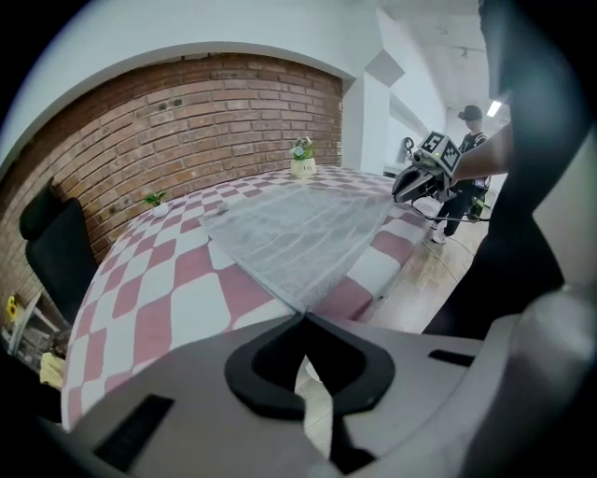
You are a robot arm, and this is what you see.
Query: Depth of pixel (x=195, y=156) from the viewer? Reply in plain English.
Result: The distance from the camera to pixel (x=195, y=156) is 52.0 cm.
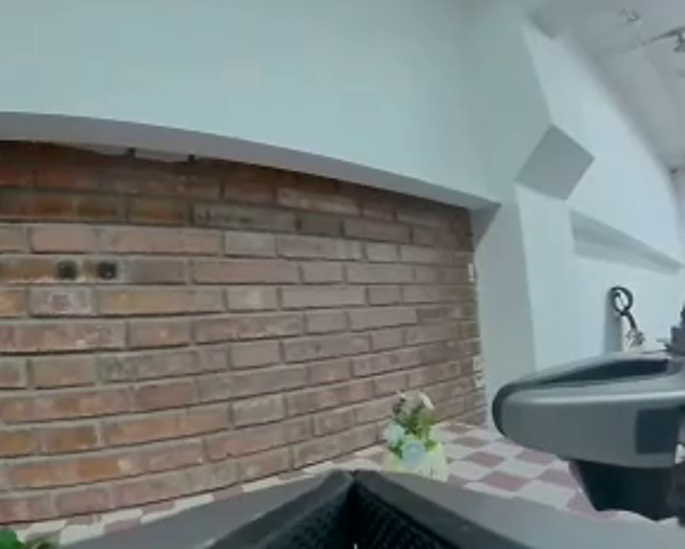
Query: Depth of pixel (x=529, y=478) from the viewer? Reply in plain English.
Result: The distance from the camera to pixel (x=529, y=478) is 57.4 cm.
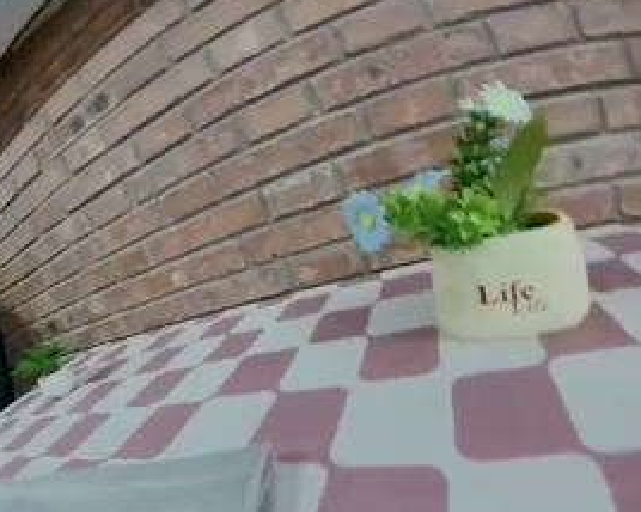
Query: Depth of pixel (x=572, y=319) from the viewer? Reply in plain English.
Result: The distance from the camera to pixel (x=572, y=319) is 25.3 cm.
